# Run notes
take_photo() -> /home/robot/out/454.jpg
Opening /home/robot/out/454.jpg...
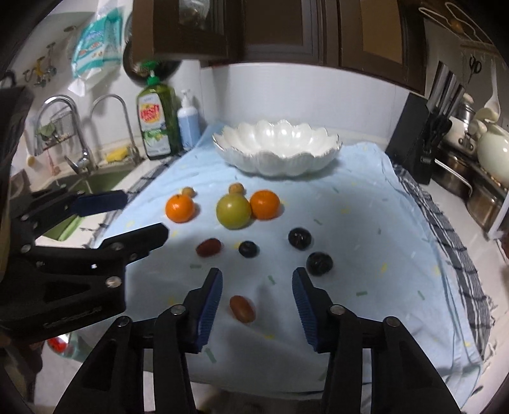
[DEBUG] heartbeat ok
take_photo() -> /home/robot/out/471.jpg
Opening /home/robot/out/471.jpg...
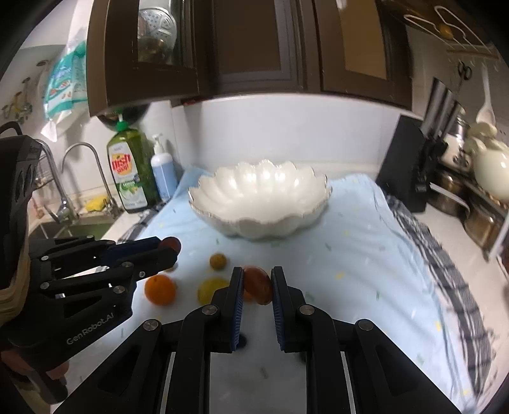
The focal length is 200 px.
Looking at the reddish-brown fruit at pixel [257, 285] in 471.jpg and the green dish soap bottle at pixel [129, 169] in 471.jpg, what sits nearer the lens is the reddish-brown fruit.
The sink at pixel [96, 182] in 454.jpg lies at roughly 565 millimetres from the camera.
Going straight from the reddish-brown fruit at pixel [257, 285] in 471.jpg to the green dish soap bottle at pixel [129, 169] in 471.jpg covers 459 millimetres.
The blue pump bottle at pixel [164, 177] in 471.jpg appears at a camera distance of 461 millimetres.
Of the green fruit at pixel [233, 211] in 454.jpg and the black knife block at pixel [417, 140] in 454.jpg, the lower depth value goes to the green fruit.
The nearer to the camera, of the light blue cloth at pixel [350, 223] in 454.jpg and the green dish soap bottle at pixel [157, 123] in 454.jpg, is the light blue cloth.
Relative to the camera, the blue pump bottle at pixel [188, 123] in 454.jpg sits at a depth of 477 millimetres.
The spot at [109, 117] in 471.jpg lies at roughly 381 millimetres from the camera.
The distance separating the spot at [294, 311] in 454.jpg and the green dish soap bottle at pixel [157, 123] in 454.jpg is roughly 535 millimetres.
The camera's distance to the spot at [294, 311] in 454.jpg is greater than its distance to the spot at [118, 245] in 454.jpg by 80 millimetres.
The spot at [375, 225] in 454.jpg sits 261 millimetres from the camera.
